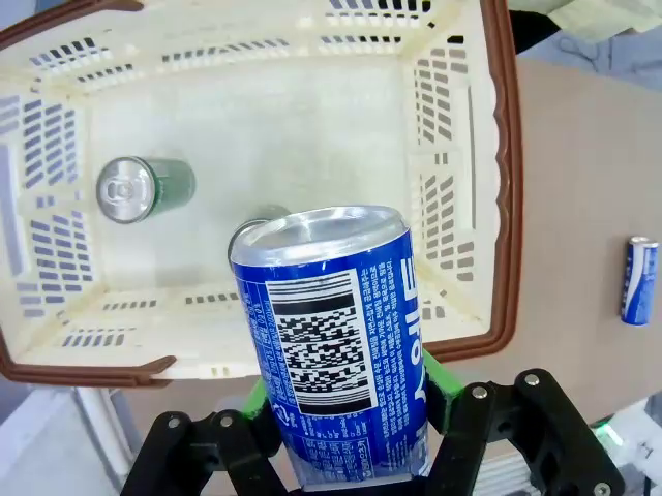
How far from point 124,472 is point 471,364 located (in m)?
1.909

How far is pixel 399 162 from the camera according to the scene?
39.6cm

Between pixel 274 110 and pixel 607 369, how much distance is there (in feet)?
2.148

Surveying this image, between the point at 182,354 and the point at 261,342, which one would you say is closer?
the point at 261,342

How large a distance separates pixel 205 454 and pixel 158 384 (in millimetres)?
137

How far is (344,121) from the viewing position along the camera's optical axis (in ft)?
1.251

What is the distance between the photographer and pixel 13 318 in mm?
222

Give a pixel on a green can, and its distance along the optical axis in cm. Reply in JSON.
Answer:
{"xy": [145, 189], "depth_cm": 25.2}

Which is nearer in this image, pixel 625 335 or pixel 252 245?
pixel 252 245

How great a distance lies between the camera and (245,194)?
389mm

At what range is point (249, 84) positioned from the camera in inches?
14.27

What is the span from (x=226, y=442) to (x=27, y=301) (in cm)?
27.4

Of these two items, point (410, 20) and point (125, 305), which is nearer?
point (410, 20)

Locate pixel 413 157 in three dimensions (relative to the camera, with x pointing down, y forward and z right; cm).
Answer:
(-9.9, 37.4, 8.4)

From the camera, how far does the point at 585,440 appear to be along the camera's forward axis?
0.247ft

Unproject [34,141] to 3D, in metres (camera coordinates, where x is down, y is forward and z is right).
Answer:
(-0.104, 0.258, -0.275)

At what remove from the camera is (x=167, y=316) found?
1.017 feet

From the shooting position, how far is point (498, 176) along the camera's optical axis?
0.210 m
